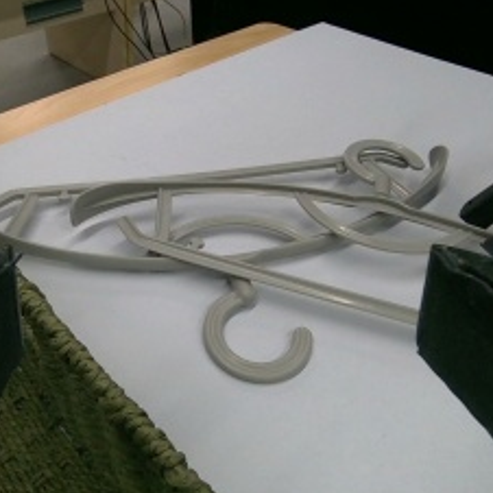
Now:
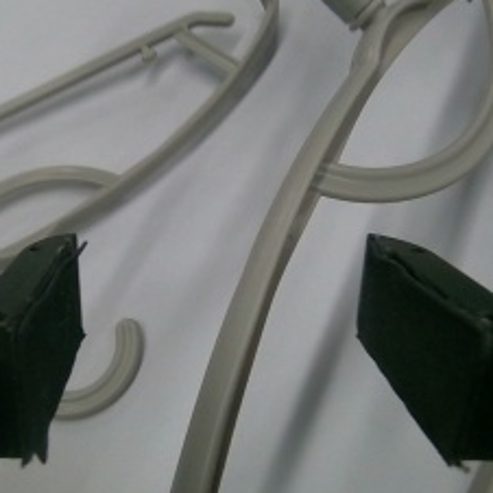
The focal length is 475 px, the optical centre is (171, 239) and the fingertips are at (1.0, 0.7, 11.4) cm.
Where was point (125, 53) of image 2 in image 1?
[325, 163]
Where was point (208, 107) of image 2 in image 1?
[384, 214]
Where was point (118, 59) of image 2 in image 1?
[318, 166]
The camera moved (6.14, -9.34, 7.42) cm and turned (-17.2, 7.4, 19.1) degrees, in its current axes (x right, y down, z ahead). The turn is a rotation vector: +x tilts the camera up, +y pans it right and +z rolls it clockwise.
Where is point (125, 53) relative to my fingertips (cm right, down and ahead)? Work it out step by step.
Same point in image 1: (325, 163)
Lens distortion: small
With the camera's turn undone = (325, 163) rotated by (17.2, -7.4, -19.1) degrees = (213, -30)
Shift in x = 213 - 125 = 88 px
Pixels from centre = 213 - 171 = 42 px
Depth = (focal length * move right - pixels from centre * move ahead) / shift = (475 * 6.14 - 42 * 7.42) / 88 = (2916.5 - 311.64) / 88 = 2604.86 / 88 = 29.6 cm
Right of the camera = (x - centre x) * depth / focal length = (125 - 171) * 29.6 / 475 = -2.9 cm
Down from the camera = (y - centre y) * depth / focal length = (53 - 239) * 29.6 / 475 = -11.6 cm
Offset = (right, down, depth) - fingertips = (-2.9, -11.6, 29.6) - (1.0, 0.7, 11.4) = (-3.9, -12.3, 18.2) cm
Between the fingers? no
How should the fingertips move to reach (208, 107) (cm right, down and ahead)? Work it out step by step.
Same point in image 1: (384, 214)
Lens distortion: small
With the camera's turn undone = (384, 214) rotated by (17.2, -7.4, -19.1) degrees = (285, 8)
Shift in y = 8 - 107 = -99 px
Pixels from centre = 8 - 239 = -231 px
Depth = (focal length * move down - pixels from centre * move ahead) / shift = (475 * (-9.34) - (-231) * 7.42) / (-99) = (-4436.5 - (-1714.02)) / (-99) = -2722.48 / (-99) = 27.5 cm
Right of the camera = (x - centre x) * depth / focal length = (208 - 171) * 27.5 / 475 = 2.1 cm
Down from the camera = (y - centre y) * depth / focal length = (107 - 239) * 27.5 / 475 = -7.6 cm
Offset = (right, down, depth) - fingertips = (2.1, -7.6, 27.5) - (1.0, 0.7, 11.4) = (1.1, -8.3, 16.1) cm
Between the fingers? no
